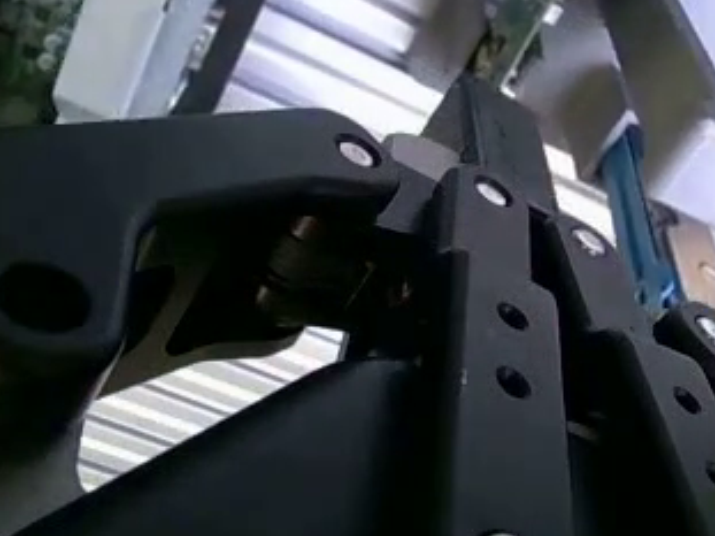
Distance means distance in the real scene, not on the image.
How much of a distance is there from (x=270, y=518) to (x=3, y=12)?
34.0 centimetres

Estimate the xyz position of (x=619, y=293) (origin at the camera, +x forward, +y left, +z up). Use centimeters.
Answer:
(11.5, -3.3, -0.3)

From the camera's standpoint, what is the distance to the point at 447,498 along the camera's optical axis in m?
0.067

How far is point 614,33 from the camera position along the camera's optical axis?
340mm

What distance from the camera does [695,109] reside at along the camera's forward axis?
0.788 feet

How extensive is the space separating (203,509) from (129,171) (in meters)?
0.036

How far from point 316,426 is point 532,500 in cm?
1.9

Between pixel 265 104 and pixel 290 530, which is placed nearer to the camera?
pixel 290 530

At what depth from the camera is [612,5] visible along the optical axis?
1.146ft

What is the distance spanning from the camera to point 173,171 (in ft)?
0.303

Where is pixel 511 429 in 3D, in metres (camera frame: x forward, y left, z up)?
(0.076, -0.013, -0.013)

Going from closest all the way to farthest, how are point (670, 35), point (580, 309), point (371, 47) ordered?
point (580, 309) → point (670, 35) → point (371, 47)

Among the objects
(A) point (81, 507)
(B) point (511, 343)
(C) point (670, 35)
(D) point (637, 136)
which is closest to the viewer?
(A) point (81, 507)

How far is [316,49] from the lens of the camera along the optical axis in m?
0.384

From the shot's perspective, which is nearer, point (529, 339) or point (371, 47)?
point (529, 339)

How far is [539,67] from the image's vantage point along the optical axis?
0.373 m

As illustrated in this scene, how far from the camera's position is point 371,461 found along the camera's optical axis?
78mm

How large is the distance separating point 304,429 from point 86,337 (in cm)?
1.9

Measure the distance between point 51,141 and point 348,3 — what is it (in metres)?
0.300

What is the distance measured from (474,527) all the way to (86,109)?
0.175m

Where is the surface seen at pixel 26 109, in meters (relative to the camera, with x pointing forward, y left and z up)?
(0.379, 0.134, 0.065)

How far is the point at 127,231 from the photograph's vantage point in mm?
82

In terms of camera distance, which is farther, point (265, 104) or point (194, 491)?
point (265, 104)
